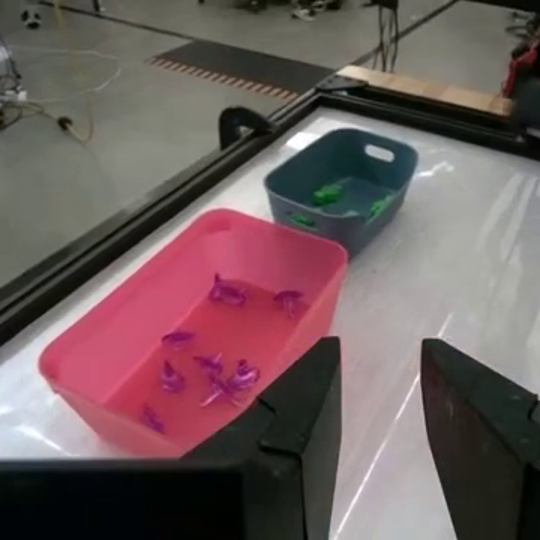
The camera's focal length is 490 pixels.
1. Which edge of the photo, left or right, is the pink bin at pixel x=102, y=360 farther from?
right
2. Say the thin purple trinket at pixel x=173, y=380 is blown leftward. Does it drift toward the edge or the middle of the image?
the edge
